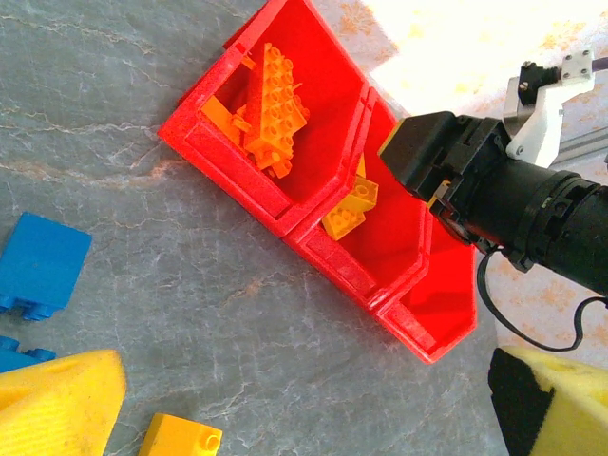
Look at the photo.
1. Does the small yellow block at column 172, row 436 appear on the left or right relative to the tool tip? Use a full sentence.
With the gripper as reference, the small yellow block at column 172, row 436 sits to the left.
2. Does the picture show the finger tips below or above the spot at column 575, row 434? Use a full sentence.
In the picture, the finger tips are above the spot at column 575, row 434.
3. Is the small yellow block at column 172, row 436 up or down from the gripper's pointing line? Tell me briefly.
Go down.
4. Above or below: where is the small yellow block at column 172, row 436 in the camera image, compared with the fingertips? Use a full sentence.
The small yellow block at column 172, row 436 appears below the fingertips in the camera image.
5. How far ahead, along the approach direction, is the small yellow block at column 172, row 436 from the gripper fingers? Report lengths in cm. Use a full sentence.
To be level with the small yellow block at column 172, row 436, the gripper must still advance 7 cm.
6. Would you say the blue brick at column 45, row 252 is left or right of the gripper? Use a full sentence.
Relative to my fingers, the blue brick at column 45, row 252 is on my left.
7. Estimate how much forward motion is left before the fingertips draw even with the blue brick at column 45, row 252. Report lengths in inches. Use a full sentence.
The along-axis distance from the fingertips to the blue brick at column 45, row 252 works out to 3 in.
